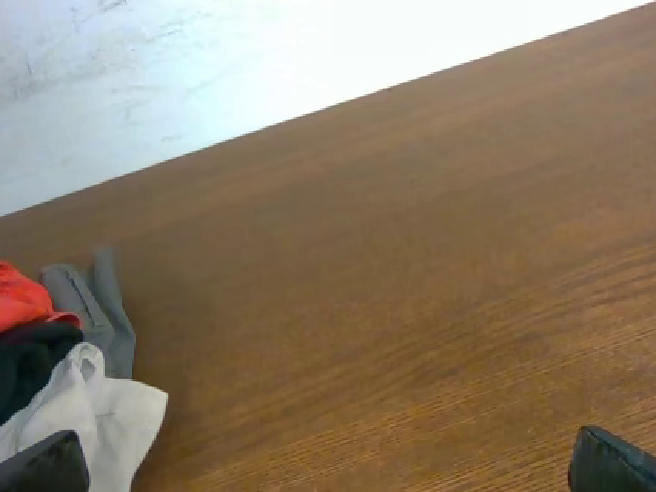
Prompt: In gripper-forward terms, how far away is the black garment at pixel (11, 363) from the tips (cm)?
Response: Roughly 12.4 cm ahead of the tips.

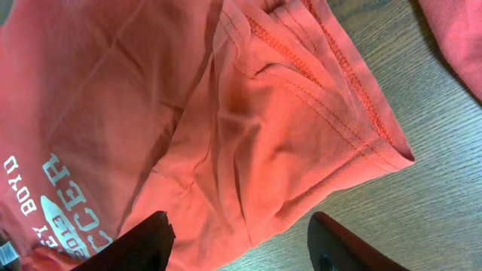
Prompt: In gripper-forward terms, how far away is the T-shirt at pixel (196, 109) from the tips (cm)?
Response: Roughly 12.1 cm ahead of the tips.

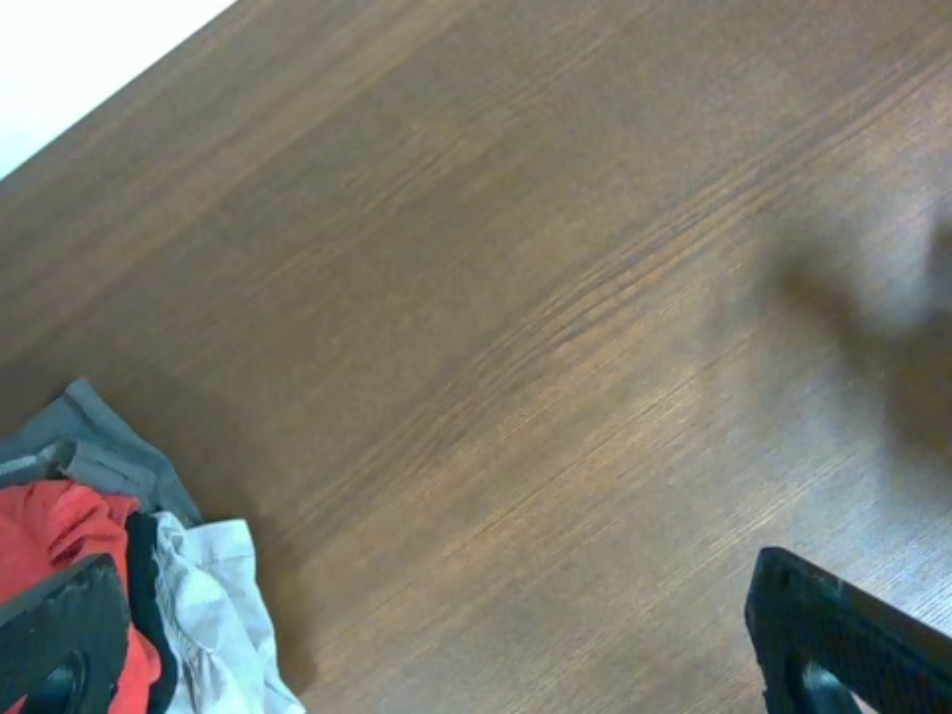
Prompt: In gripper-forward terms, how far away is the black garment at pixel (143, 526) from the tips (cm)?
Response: Roughly 25.8 cm ahead of the tips.

